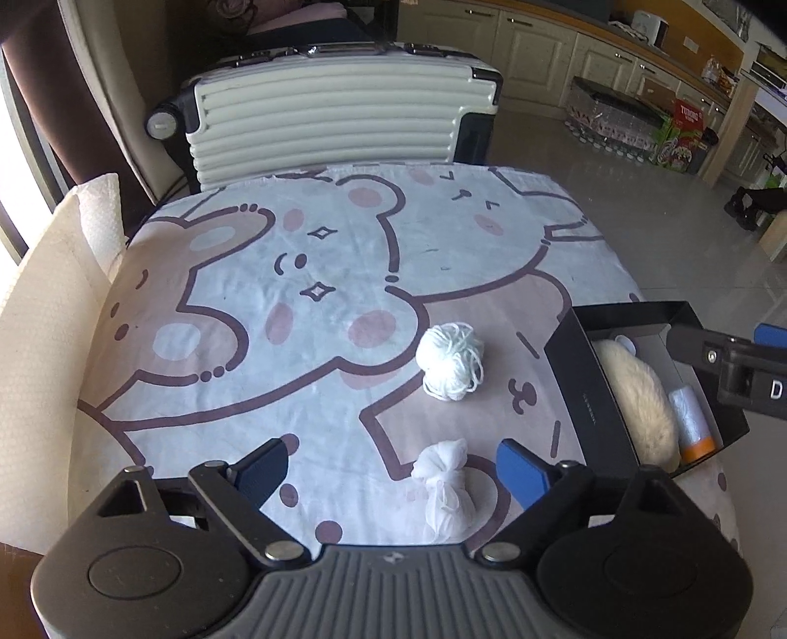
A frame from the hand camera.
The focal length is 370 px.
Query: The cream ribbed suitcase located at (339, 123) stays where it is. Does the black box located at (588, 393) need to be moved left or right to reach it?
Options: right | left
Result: left
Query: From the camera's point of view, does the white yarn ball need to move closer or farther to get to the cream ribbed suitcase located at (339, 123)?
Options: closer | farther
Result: farther
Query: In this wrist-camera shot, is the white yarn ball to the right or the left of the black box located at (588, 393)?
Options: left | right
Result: left
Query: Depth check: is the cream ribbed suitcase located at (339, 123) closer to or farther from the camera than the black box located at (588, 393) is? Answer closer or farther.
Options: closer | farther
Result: farther
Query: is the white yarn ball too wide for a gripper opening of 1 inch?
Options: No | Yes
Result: Yes
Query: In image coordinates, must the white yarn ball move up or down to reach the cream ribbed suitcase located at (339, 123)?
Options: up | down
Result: up
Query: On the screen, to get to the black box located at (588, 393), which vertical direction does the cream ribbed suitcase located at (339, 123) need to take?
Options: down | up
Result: down
